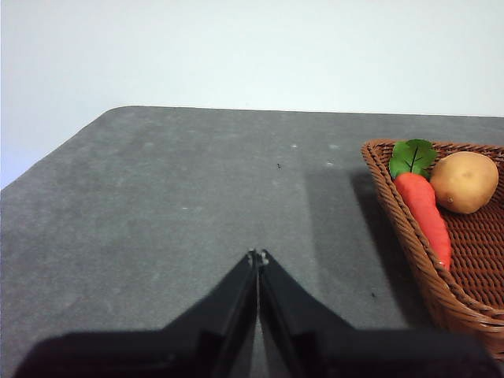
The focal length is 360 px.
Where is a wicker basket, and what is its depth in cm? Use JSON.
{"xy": [462, 297], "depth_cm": 21.4}
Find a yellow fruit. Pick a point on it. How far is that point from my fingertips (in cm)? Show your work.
Where the fingertips would meet: at (257, 261), depth ~ 13.3 cm
Yellow fruit: at (465, 179), depth ~ 36.3 cm
Forward = object depth - fingertip depth = 36.3 - 13.3 = 23.0 cm
Right of the fingertips ~ 20.9 cm
Down from the fingertips ~ -3.7 cm
Straight-line distance = sqrt(forward**2 + right**2 + down**2) = sqrt(23.0**2 + 20.9**2 + (-3.7)**2) = 31.3 cm
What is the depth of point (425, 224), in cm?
32.5
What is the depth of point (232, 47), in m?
0.690
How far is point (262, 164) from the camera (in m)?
0.519
